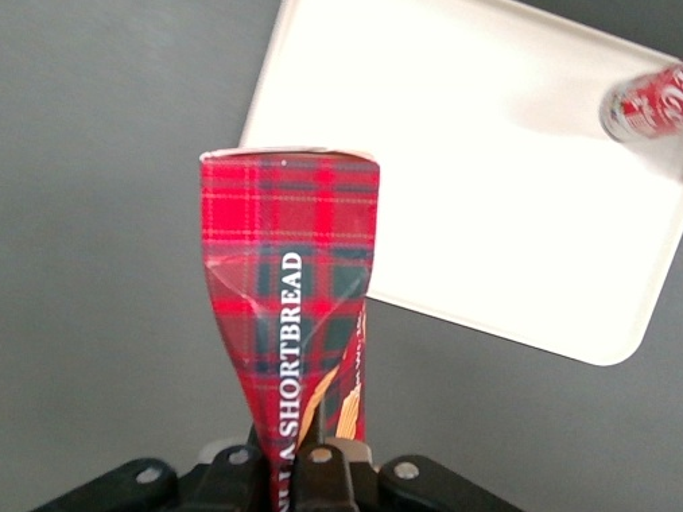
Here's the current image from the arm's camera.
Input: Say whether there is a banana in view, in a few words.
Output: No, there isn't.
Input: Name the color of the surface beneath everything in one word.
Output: Gray
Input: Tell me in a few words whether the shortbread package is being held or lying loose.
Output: Held by the gripper
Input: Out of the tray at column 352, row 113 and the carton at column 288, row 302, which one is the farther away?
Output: The tray
